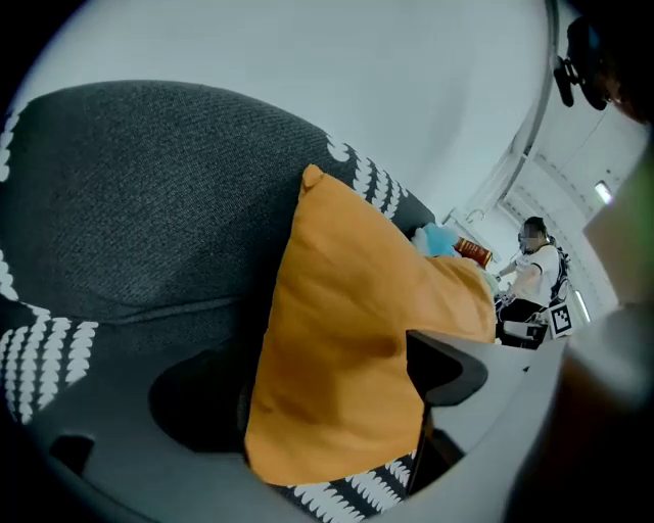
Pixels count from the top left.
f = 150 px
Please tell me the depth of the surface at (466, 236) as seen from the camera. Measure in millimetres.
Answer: 937 mm
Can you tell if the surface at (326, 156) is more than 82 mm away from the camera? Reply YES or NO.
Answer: YES
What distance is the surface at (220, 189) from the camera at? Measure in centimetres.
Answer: 14.4 cm
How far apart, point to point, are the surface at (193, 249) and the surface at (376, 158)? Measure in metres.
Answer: 0.435 m
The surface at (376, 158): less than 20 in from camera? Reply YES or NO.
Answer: YES
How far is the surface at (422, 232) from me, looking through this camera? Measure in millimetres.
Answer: 485 mm
